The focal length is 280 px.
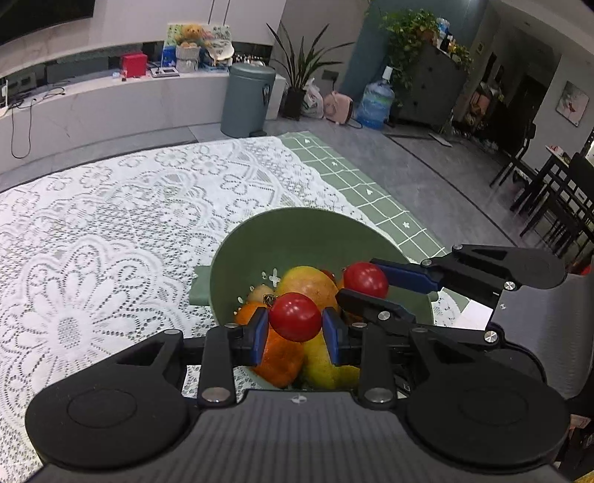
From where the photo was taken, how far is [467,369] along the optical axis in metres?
0.062

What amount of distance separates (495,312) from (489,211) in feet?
7.115

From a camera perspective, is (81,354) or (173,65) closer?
(81,354)

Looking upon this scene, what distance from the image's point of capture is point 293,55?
150.1 centimetres

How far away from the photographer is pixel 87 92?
0.878 m

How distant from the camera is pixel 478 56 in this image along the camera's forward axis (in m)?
2.707

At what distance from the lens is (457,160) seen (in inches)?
95.06

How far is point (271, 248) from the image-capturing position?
0.926 ft

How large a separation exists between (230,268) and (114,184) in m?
0.273

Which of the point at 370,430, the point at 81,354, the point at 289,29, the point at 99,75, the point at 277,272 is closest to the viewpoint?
the point at 370,430

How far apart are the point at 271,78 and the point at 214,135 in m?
0.438

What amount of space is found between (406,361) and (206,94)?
5.252ft

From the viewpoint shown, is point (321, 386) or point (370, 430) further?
point (321, 386)

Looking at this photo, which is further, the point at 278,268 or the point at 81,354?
the point at 278,268

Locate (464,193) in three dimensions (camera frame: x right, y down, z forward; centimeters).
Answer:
(125.9, -41.4, 180.8)

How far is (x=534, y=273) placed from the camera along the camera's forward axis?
12.2cm

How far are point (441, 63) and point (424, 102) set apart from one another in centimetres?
49.5

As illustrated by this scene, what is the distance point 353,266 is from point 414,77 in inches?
104.88

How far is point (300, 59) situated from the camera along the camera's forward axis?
5.064ft

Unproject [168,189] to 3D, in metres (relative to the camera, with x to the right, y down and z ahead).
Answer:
(-0.192, -0.087, 0.371)

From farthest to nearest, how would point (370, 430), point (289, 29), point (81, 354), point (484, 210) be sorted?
point (484, 210)
point (289, 29)
point (81, 354)
point (370, 430)

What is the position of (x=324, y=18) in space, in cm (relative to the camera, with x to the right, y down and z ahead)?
(18.8, -167.6, 149.5)

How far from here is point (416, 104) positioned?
234.6 cm
